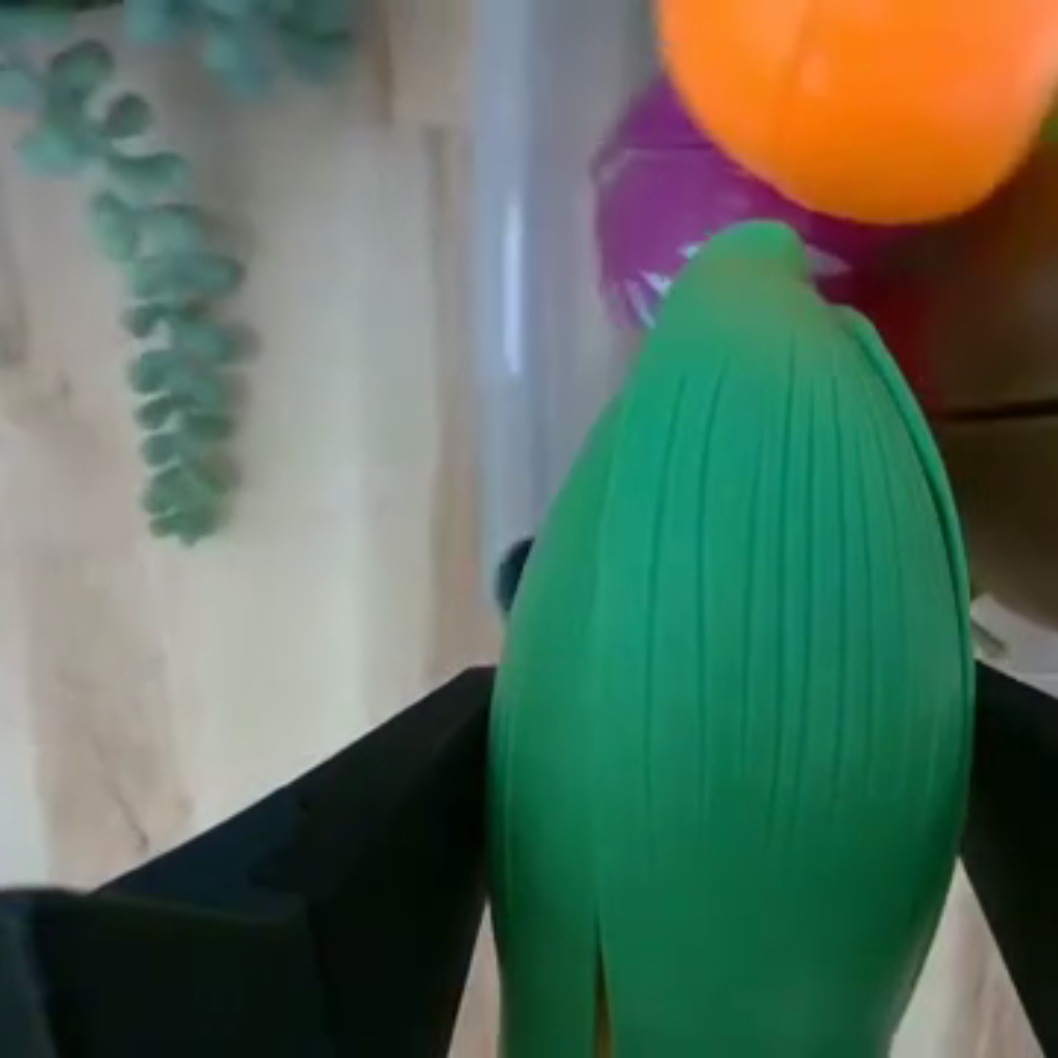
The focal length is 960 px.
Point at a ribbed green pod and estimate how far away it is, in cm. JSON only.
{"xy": [730, 700], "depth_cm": 7.5}
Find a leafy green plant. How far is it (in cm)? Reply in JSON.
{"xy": [39, 72], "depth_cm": 15.4}
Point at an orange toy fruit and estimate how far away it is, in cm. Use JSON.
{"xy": [874, 101], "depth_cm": 9.9}
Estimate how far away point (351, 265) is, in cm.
20.0
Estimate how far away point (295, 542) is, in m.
0.217
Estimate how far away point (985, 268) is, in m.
0.115
